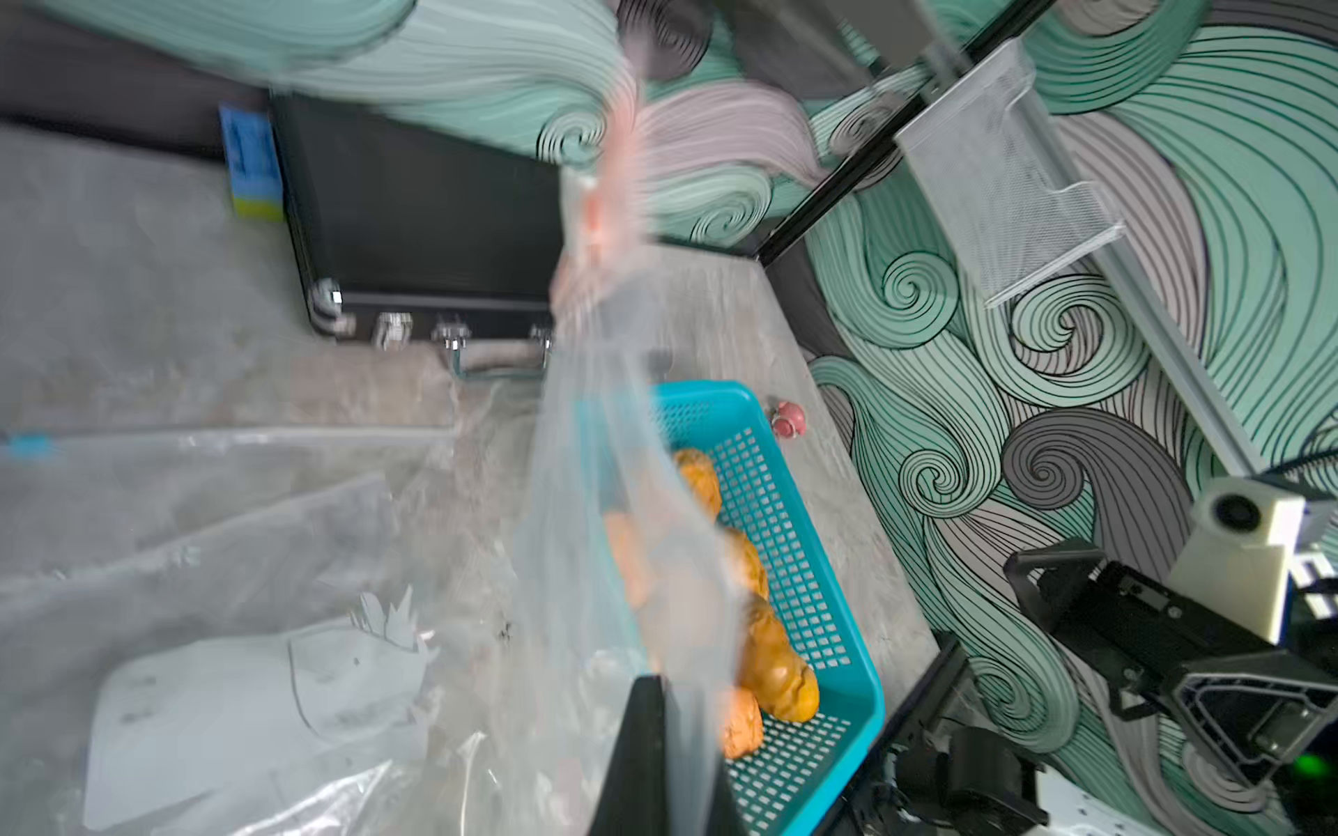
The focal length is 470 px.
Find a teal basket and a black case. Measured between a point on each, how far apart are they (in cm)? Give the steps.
Teal basket: at (791, 776), depth ~ 39.4 cm
Black case: at (425, 219), depth ~ 42.2 cm
Gap in the image plane ~ 55.5 cm
Depth gap = 42.2 - 39.4 = 2.8 cm
Distance = sqrt(gap in the image plane**2 + depth gap**2) = sqrt(55.5**2 + 2.8**2) = 55.6 cm
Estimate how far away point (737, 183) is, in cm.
74.0
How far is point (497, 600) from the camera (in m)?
0.393
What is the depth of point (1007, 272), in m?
0.611
